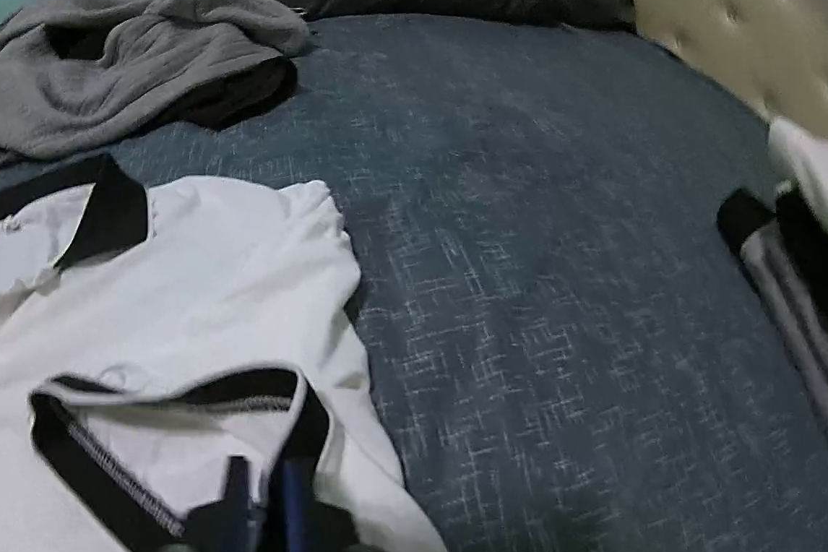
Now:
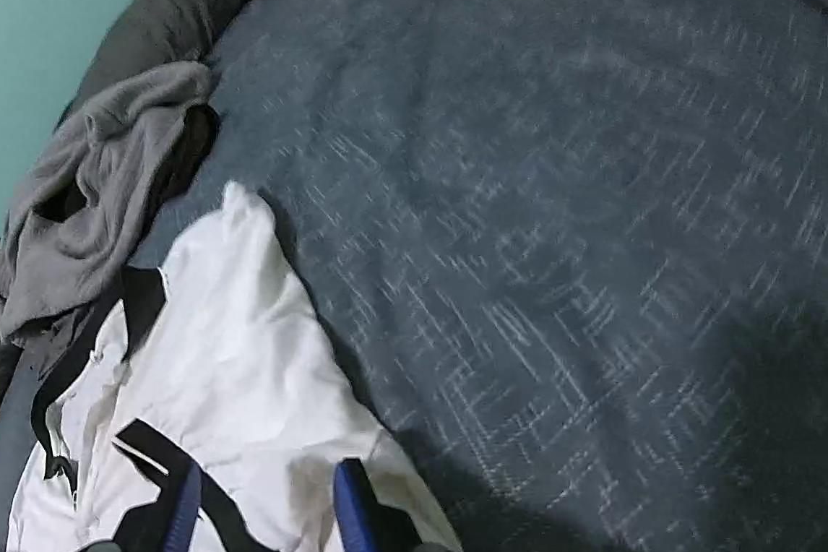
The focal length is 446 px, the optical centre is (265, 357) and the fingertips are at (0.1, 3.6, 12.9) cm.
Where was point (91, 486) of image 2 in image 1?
out of view
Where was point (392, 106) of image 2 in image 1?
[518, 254]
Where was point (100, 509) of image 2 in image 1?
out of view
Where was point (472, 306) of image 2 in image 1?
[516, 504]
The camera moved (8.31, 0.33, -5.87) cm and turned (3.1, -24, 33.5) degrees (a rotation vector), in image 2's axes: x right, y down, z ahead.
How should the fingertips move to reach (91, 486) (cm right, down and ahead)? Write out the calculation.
Match in image 1: out of view, so can't triangulate
Depth by eye ≈ 30.9 cm
Right of the camera ≈ -13.2 cm
Down from the camera ≈ 9.7 cm
From the fingertips = (right, down, depth) - fingertips = (-13.2, 9.7, 30.9) - (0.1, 3.6, 12.9) = (-13.3, 6.1, 18.0) cm
Is that point where the fingertips would close? no
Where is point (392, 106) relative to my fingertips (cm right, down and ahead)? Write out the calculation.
Match in image 1: (518, 254)
Lens distortion: significant, but it mostly cancels in the depth
Without the rotation = (518, 254) rotated by (-3.1, 24, -33.5) degrees = (687, 15)
Parallax in x = 687 - 392 = 295 px
Pixels from centre = 687 - 265 = 422 px
Depth = (focal length * move right - pixels from centre * move ahead) / parallax = (446 * 8.31 - 422 * (-5.87)) / 295 = (3706.26 - (-2477.14)) / 295 = 6183.4 / 295 = 21.0 cm
Right of the camera ≈ 7.0 cm
Down from the camera ≈ -13.9 cm
From the fingertips = (right, down, depth) - fingertips = (7.0, -13.9, 21.0) - (0.1, 3.6, 12.9) = (6.9, -17.5, 8.1) cm
Is that point where the fingertips would close? no
